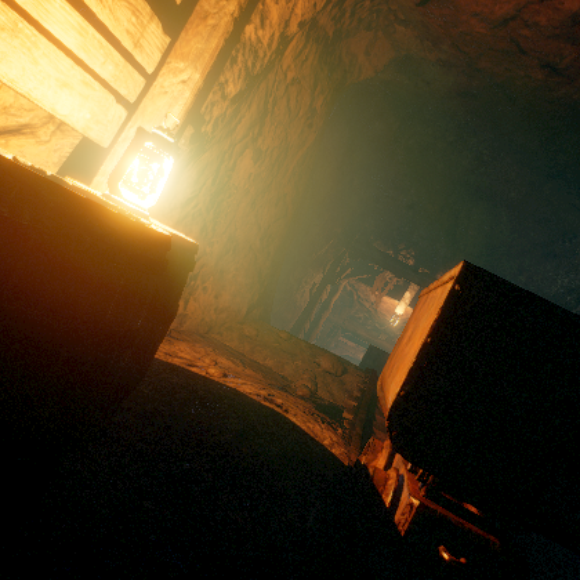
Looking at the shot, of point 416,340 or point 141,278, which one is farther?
point 416,340

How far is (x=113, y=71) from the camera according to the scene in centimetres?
240

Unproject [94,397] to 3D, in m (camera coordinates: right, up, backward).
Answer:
(-0.58, -0.33, -1.41)

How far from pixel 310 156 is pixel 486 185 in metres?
3.75

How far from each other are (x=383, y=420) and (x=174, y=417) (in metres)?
2.95

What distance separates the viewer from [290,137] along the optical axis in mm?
5529

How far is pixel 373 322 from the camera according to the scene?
16.8 metres

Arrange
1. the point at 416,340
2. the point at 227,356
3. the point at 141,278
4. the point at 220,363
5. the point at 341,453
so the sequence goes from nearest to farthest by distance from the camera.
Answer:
the point at 141,278 < the point at 416,340 < the point at 341,453 < the point at 220,363 < the point at 227,356

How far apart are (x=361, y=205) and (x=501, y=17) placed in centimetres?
627

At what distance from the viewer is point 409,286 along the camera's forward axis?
12069 millimetres

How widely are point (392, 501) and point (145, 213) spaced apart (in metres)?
1.70

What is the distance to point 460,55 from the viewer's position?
207 inches

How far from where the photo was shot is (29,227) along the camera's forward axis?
1153 millimetres

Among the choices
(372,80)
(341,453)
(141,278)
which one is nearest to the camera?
(141,278)

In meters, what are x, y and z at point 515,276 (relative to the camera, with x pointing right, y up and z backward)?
(5.30, 0.29, -9.80)

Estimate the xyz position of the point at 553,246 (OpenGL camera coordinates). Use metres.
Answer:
(5.40, 0.88, -8.49)

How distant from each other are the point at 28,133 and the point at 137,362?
5.80ft

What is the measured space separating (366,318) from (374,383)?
11.8 m

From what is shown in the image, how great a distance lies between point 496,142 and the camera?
23.8 ft

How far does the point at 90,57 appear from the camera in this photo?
7.34 ft

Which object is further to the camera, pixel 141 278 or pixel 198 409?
pixel 198 409

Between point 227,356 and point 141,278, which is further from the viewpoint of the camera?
point 227,356

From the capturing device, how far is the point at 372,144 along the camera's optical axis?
8801mm
